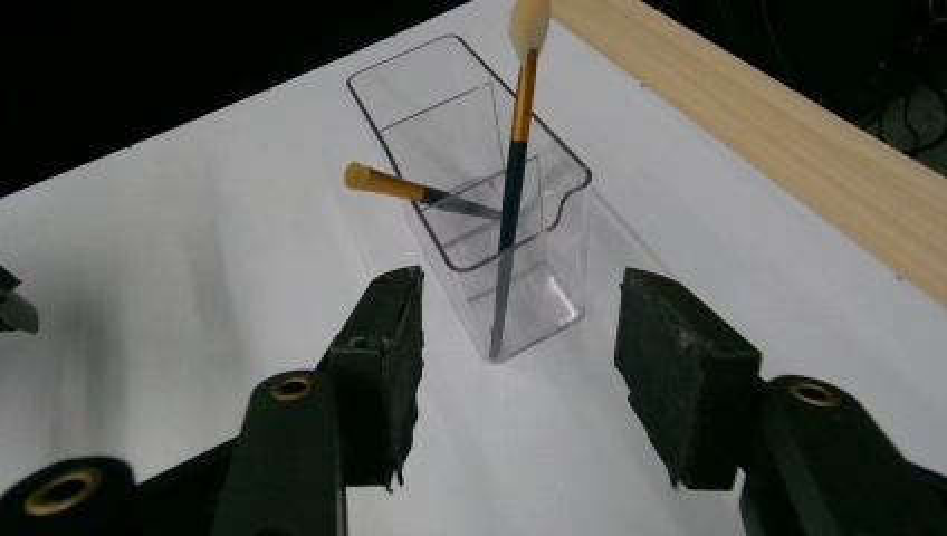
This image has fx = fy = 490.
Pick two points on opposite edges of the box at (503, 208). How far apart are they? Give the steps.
Real size ≈ 16.1 cm
Edge pixels: (422, 45), (563, 327)
Size in pixels = √((563 − 422)² + (327 − 45)²) = 315 px
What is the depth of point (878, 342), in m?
0.227
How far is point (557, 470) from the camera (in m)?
0.217
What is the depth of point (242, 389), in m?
0.268
